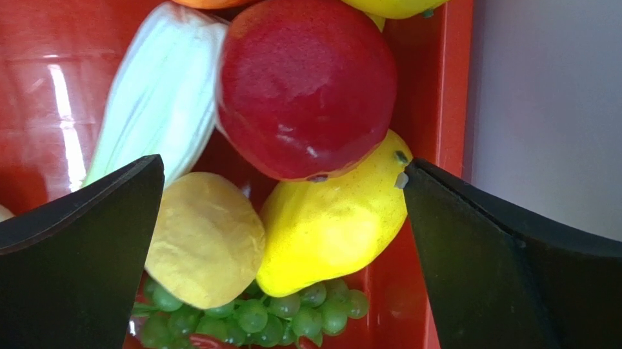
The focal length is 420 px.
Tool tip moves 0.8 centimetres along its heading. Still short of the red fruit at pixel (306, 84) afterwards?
Yes
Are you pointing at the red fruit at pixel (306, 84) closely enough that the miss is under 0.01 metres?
No
